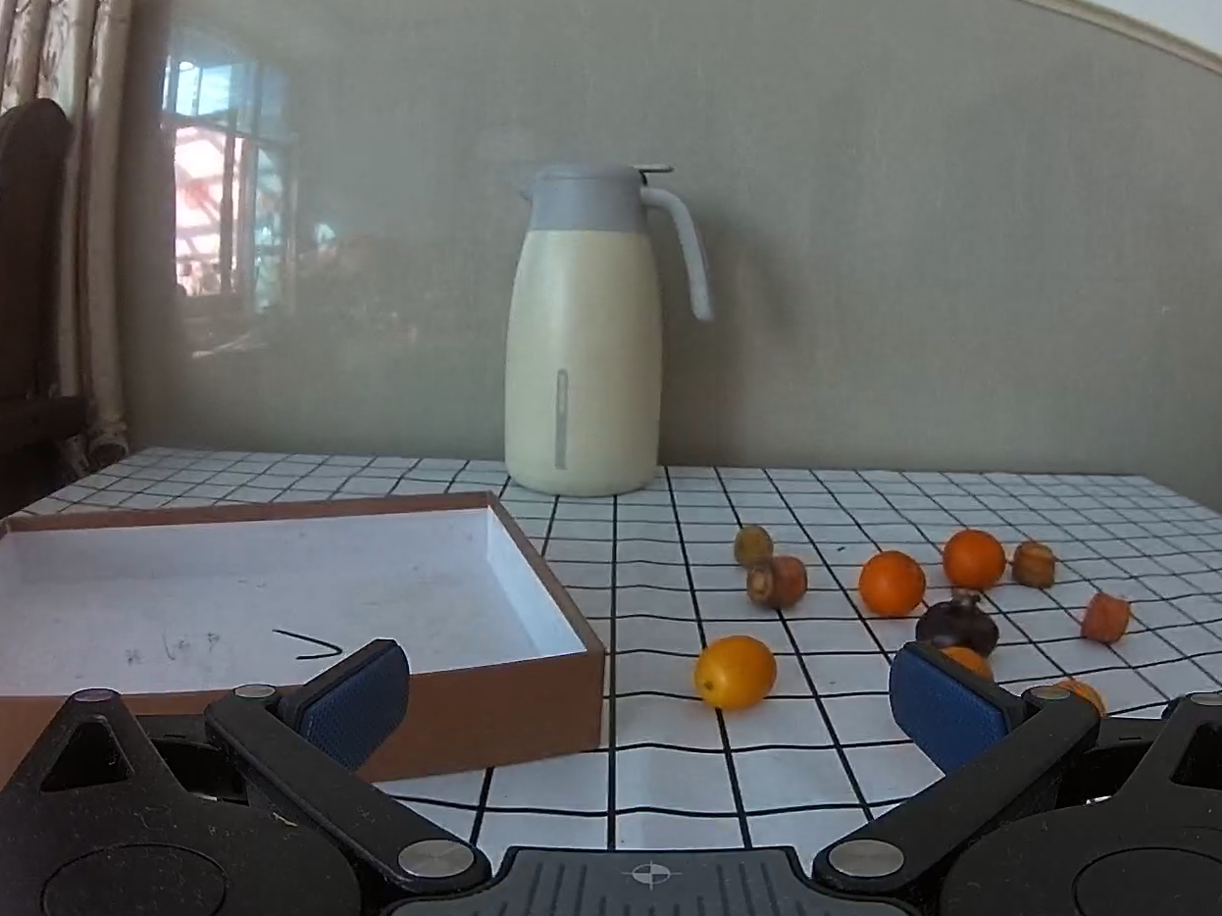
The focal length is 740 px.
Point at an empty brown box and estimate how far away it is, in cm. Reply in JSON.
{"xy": [506, 706], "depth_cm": 26.5}
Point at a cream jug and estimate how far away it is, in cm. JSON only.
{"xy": [582, 343], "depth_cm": 58.6}
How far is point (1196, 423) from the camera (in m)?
0.779
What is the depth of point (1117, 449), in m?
0.781
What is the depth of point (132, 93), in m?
0.630
